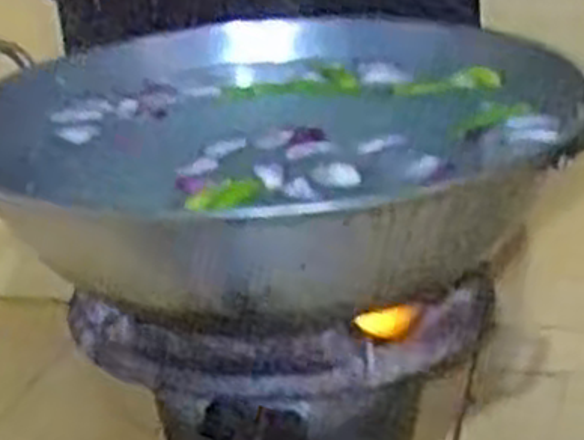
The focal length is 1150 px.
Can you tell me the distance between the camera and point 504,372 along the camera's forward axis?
1015mm

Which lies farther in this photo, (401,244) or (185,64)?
(185,64)

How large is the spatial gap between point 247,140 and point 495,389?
14.13 inches

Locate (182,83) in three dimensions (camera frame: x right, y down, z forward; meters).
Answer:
(-0.090, -0.112, 0.953)

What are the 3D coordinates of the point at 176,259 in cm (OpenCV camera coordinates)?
(-7.7, 2.7, 77.1)

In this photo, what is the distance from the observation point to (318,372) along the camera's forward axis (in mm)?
746

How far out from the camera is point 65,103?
35.27 inches

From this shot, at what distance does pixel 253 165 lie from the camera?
0.751 m

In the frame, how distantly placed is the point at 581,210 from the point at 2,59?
51.1 centimetres

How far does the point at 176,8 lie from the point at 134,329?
389 millimetres

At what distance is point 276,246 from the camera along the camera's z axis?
2.437 feet

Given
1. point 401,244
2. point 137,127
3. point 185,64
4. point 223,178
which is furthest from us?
point 185,64

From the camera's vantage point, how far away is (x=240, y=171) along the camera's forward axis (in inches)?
29.30

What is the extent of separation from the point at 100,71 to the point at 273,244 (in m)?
0.290

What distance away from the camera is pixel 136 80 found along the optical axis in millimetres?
948

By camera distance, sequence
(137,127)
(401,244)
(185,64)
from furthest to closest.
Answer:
(185,64), (137,127), (401,244)

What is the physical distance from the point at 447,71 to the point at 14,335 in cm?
48.0

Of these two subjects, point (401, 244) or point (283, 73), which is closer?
point (401, 244)

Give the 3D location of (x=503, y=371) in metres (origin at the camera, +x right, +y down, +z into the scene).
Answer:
(0.189, 0.135, 1.017)

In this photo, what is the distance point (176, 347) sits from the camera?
77.9 cm

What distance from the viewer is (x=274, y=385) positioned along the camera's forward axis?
2.455 ft

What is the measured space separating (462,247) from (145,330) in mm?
226

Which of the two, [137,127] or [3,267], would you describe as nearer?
[137,127]
